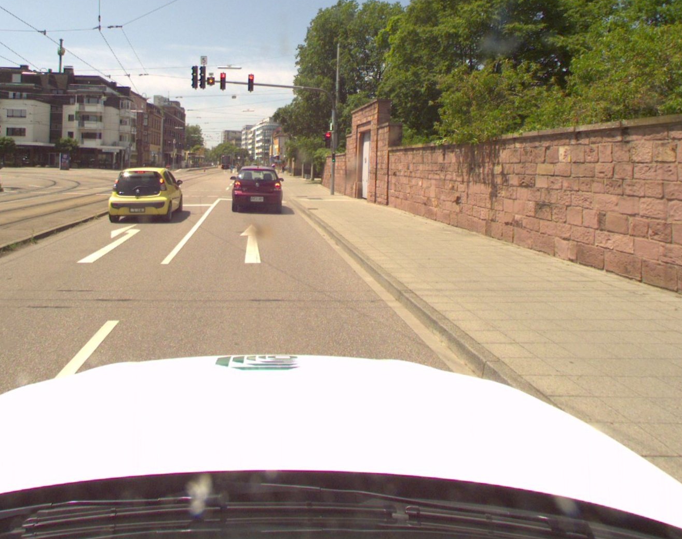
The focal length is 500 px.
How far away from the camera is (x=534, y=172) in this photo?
350 inches

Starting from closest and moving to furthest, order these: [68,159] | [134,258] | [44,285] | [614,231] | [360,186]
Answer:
1. [44,285]
2. [614,231]
3. [134,258]
4. [360,186]
5. [68,159]

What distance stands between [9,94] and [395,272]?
3148 inches

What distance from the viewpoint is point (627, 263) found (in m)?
7.09

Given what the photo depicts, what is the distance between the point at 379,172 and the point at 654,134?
12.5 metres

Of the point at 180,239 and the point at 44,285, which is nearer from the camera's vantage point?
the point at 44,285

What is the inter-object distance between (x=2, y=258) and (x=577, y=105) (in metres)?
10.7

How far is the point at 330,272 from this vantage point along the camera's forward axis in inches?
289

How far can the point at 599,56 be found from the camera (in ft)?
32.3

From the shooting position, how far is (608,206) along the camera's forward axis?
288 inches

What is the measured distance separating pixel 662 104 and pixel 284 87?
60.7 ft

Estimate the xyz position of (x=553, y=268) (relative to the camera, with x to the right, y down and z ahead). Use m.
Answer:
(2.74, -0.08, 7.49)

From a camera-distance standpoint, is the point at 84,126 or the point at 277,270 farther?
the point at 84,126

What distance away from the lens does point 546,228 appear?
8720mm

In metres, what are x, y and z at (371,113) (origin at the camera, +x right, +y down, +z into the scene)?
(1.13, -5.96, 19.41)

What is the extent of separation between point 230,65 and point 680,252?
3163 centimetres

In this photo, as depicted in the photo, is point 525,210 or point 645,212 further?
point 525,210

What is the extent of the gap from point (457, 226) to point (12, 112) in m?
76.7

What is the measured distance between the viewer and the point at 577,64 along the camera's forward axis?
31.7ft

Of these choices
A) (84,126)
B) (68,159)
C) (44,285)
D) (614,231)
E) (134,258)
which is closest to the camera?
(44,285)

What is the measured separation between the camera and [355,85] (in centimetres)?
3785

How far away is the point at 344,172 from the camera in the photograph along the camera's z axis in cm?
2559

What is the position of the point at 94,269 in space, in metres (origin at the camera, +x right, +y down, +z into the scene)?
(-3.61, 0.05, 7.00)
